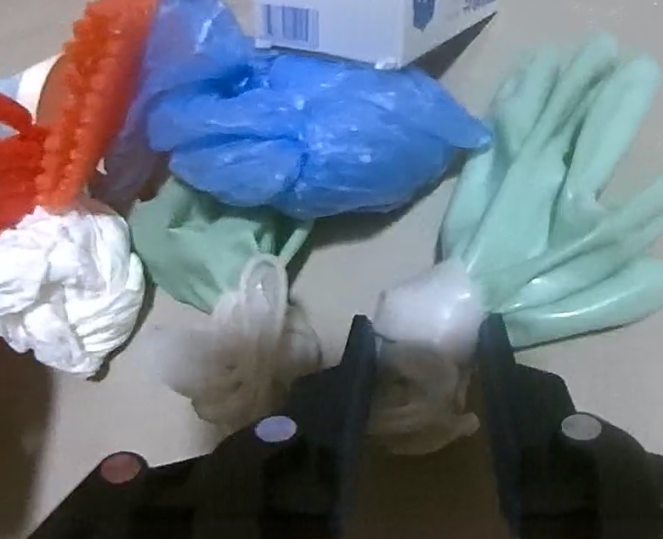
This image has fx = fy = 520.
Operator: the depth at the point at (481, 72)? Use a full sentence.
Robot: Along the camera's viewing axis, the point at (481, 72) is 18.9 cm out.
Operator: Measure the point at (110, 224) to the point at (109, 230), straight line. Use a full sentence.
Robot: The actual distance between the point at (110, 224) and the point at (109, 230) is close to 0.3 cm.
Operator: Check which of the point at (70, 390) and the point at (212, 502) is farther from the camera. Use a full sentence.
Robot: Between the point at (70, 390) and the point at (212, 502), the one lying at greater depth is the point at (70, 390).
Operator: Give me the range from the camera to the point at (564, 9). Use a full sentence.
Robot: The estimated depth of the point at (564, 9) from the camera is 19.5 cm.
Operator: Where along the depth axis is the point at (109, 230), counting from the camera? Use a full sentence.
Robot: The point at (109, 230) has a depth from the camera of 16.3 cm.
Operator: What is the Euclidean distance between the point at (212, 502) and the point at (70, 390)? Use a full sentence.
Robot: The point at (212, 502) and the point at (70, 390) are 12.9 cm apart.
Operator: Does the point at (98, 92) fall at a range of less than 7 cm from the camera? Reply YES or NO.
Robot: NO
